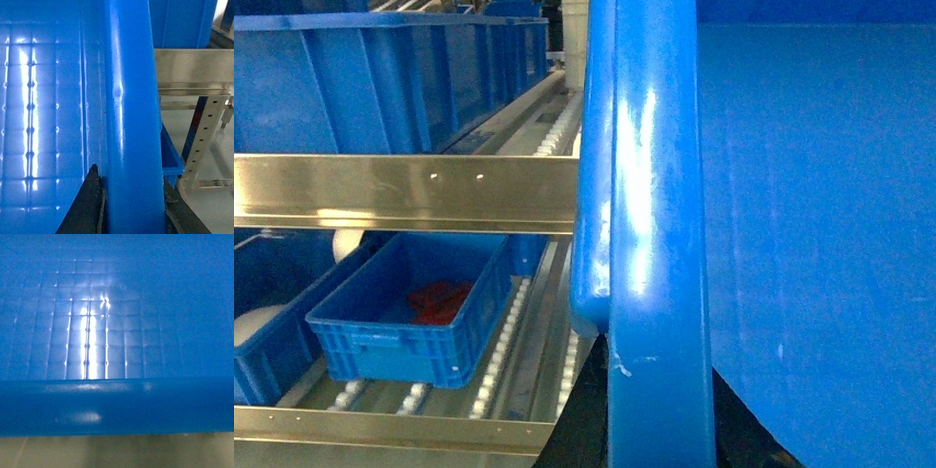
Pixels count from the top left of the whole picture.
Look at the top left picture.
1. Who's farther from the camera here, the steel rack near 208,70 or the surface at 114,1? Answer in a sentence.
It's the steel rack near 208,70.
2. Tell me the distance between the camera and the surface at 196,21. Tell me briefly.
About 52.8 cm from the camera.
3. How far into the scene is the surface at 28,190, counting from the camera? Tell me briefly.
Roughly 22.2 cm.
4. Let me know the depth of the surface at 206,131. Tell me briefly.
Roughly 81.5 cm.
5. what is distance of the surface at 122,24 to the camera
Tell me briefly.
9.1 cm or so.
